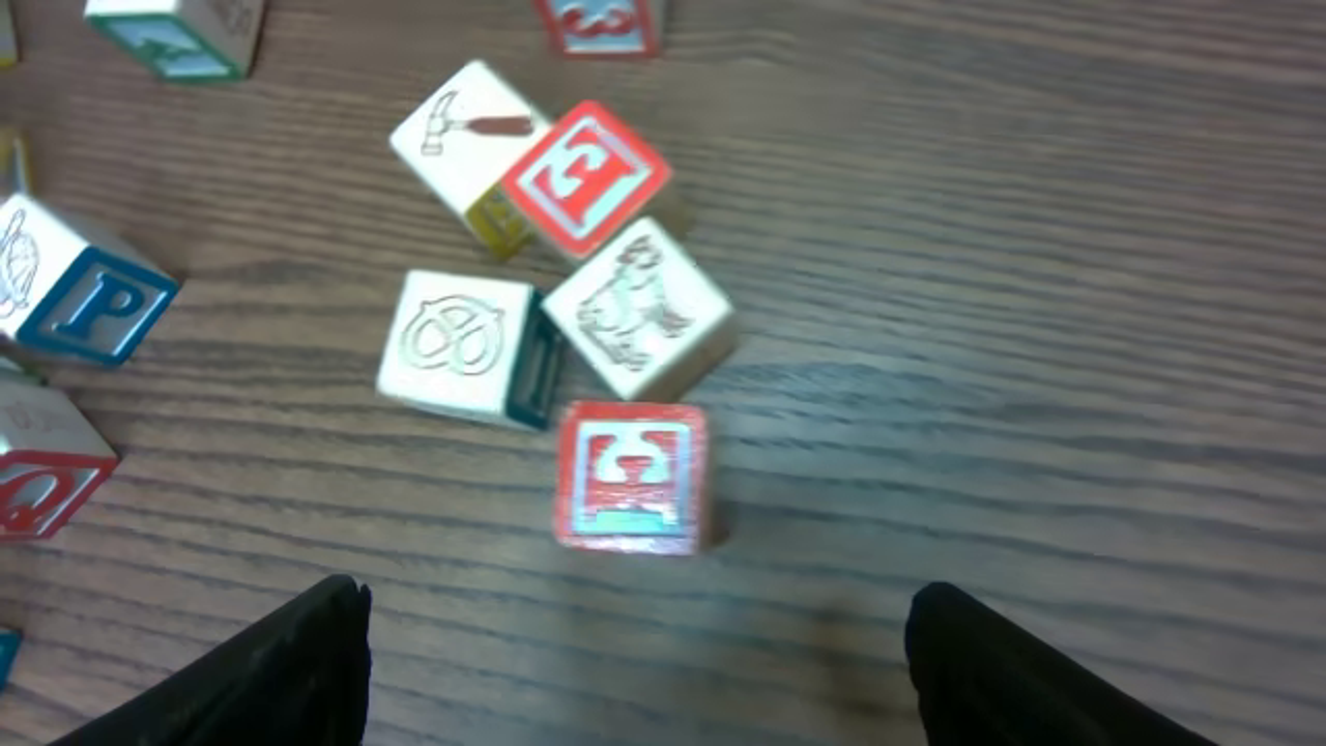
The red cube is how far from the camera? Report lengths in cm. Approximately 13.4 centimeters
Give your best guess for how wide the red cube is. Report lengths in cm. Approximately 3.1 centimeters
